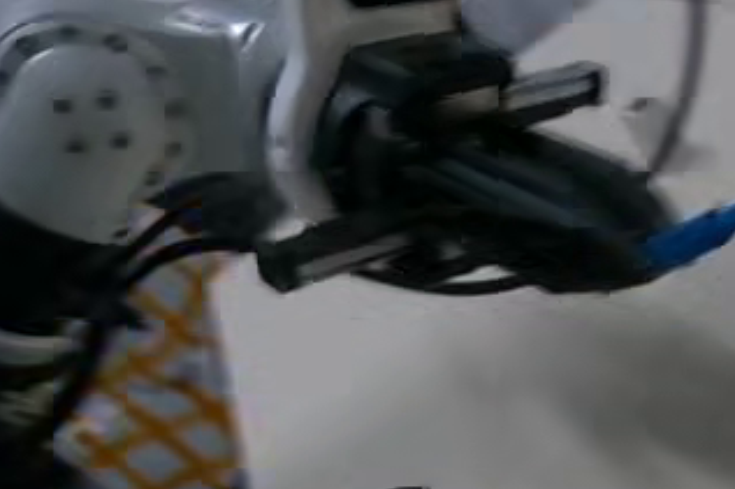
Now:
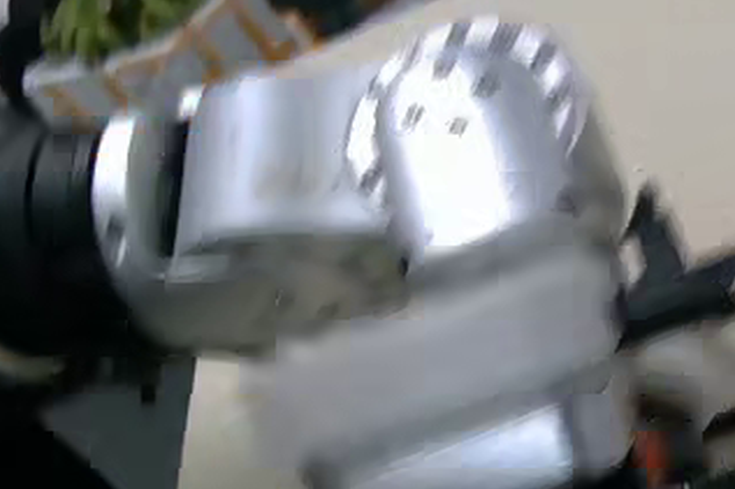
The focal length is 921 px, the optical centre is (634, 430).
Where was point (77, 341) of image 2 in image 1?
moved
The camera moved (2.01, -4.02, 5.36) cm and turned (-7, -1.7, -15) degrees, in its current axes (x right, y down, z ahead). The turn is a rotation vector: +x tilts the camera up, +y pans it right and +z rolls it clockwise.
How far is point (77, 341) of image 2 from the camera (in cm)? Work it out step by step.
In image 1: it moved, so can't triangulate
Estimated depth: about 23.9 cm
